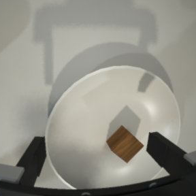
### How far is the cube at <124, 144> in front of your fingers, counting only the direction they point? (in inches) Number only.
1.3

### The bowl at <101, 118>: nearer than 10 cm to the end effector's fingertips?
yes

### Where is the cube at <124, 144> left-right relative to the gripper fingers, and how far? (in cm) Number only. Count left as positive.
-3.6

